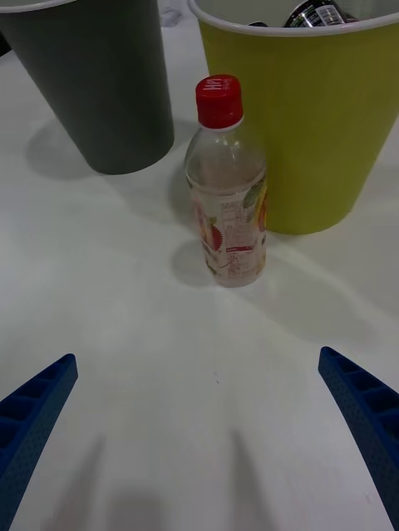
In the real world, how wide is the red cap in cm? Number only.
2.9
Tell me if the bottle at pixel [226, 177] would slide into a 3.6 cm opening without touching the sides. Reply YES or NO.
NO
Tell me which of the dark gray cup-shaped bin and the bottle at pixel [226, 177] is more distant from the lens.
dark gray cup-shaped bin
